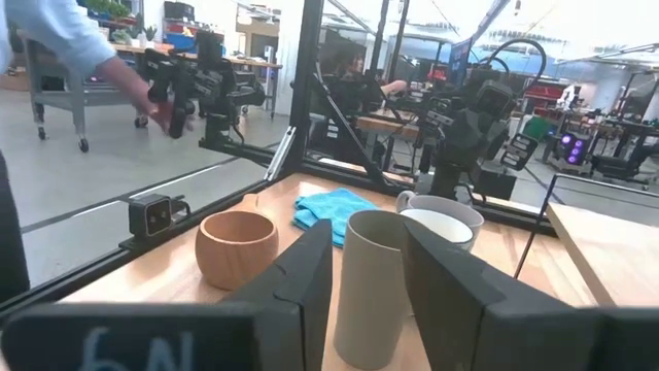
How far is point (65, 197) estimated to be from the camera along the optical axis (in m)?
2.055

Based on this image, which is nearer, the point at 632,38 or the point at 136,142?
the point at 136,142

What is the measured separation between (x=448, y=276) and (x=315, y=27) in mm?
753

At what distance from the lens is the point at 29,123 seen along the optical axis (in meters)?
3.387

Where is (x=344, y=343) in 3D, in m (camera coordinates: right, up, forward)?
(0.014, -0.142, 0.300)

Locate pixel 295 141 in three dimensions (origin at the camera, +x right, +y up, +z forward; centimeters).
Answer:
(-8.1, 10.4, 80.7)

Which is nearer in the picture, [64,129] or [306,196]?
[306,196]

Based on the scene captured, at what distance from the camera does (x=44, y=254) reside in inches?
61.12

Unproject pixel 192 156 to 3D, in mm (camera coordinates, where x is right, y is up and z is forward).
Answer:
(-1290, 275, 3168)

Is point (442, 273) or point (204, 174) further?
point (204, 174)

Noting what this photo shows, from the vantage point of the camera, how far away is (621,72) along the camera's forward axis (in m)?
3.938

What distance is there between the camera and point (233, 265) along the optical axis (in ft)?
1.196

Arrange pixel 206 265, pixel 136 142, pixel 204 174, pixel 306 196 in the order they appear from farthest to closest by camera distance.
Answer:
pixel 136 142
pixel 204 174
pixel 306 196
pixel 206 265

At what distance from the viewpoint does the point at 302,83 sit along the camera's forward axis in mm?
766

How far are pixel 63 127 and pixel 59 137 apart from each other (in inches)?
14.77

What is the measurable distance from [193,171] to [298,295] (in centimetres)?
294.8

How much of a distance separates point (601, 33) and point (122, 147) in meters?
5.342

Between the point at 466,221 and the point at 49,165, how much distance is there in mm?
3044

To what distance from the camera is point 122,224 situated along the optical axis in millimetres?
1905

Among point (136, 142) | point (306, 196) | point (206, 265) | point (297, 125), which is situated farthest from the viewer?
point (136, 142)

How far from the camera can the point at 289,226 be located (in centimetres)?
54.1

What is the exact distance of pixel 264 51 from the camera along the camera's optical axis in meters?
4.250

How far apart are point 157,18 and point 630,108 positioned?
17.874 ft
